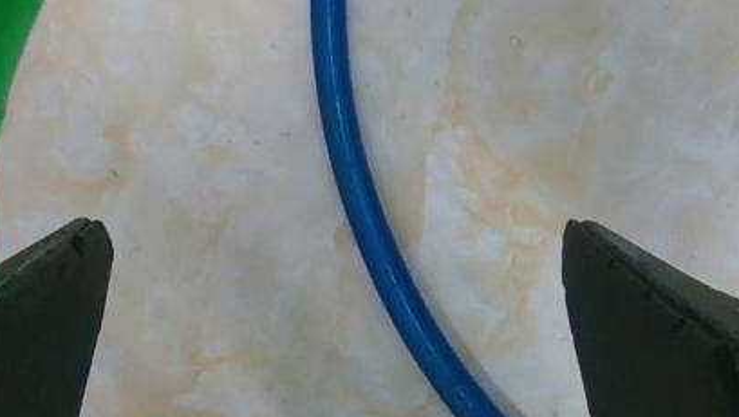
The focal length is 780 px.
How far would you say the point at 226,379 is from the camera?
287 mm

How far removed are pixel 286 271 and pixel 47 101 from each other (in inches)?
4.85

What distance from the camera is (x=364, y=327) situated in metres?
0.266

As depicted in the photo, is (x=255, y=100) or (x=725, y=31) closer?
(x=725, y=31)

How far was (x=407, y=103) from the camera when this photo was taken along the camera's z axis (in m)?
0.255

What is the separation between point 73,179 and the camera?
304mm

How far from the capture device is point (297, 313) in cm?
27.5

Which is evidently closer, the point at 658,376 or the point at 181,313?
the point at 658,376

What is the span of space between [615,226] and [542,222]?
0.021m

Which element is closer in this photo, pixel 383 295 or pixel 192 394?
pixel 383 295

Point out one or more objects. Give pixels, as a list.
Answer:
- blue cable (336, 71)

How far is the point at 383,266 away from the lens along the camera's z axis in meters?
0.252

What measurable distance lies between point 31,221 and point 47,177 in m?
0.019

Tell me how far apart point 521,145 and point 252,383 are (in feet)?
0.418

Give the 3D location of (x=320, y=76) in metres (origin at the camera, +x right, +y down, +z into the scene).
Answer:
(-0.016, -0.044, 0.256)

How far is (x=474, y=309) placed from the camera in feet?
0.830

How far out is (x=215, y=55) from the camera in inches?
10.93

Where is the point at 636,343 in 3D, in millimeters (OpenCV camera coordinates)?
(38, 19, 115)
